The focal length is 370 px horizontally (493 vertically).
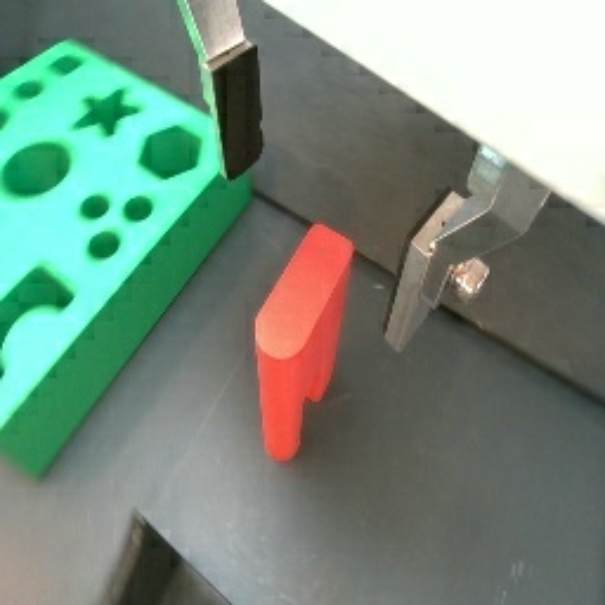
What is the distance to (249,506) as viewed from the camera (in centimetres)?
22.3

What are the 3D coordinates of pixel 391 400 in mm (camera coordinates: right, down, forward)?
(66, 51, 255)

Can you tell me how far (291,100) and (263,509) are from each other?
242 millimetres

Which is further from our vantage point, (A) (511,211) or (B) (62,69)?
(B) (62,69)

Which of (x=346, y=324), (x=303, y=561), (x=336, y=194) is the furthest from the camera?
(x=336, y=194)

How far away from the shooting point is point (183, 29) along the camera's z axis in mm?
349

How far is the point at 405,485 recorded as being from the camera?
0.754 ft

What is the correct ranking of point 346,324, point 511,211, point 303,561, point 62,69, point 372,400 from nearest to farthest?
1. point 511,211
2. point 303,561
3. point 372,400
4. point 346,324
5. point 62,69

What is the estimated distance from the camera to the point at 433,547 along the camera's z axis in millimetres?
215

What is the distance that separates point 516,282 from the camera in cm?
26.2

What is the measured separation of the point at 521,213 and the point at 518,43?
32 mm

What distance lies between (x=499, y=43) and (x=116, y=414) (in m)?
0.256

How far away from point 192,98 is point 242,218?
10.9 centimetres

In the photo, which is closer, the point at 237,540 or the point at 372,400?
the point at 237,540

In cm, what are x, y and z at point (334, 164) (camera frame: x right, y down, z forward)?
(3.2, -8.6, 30.5)

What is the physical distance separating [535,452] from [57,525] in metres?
0.300

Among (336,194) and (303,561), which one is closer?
(303,561)

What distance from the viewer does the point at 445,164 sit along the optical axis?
10.72 inches

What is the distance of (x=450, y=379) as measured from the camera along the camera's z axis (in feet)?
0.864

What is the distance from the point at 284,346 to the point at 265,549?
0.110 m

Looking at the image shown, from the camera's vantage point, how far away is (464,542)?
216 mm

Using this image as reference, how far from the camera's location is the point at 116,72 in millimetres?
342

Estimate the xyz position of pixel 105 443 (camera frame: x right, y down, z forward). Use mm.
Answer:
(-124, 69, 238)
